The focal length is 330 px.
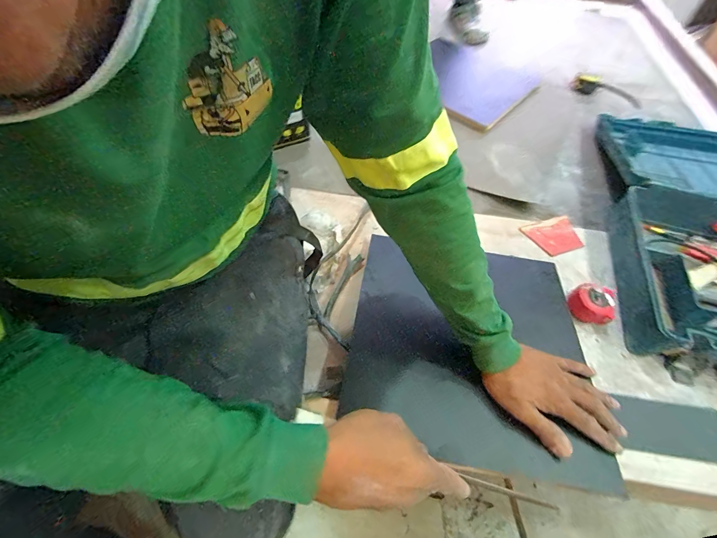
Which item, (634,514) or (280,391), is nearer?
(280,391)

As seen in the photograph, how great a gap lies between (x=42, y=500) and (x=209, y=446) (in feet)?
1.309

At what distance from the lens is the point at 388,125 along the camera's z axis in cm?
29.7

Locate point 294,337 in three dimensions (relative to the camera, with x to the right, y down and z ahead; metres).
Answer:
(-0.084, 0.090, 0.440)

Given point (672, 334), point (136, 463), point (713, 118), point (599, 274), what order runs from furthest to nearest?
1. point (713, 118)
2. point (599, 274)
3. point (672, 334)
4. point (136, 463)

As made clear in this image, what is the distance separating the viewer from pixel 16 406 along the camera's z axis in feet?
0.678

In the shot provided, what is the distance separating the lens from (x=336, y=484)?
264 mm

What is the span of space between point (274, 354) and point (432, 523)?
24.04 inches

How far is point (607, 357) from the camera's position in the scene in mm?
565

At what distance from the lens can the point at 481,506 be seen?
29.45 inches

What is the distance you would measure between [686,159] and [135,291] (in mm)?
1155

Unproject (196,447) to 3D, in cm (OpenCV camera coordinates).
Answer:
(-11.6, 12.8, 24.0)

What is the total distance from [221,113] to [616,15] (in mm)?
1784

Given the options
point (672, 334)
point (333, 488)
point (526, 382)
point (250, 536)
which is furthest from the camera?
point (672, 334)

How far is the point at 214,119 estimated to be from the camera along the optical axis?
0.787 feet

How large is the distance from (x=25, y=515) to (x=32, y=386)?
355 millimetres

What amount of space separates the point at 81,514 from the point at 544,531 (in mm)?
848

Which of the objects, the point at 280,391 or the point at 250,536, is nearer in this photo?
the point at 250,536

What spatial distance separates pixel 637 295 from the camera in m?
0.584

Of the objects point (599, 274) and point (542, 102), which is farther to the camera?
point (542, 102)

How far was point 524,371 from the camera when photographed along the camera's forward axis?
44.3 cm

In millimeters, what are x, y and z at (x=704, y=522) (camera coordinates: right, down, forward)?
(761, 558, 735)

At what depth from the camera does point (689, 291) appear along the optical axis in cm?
54.8
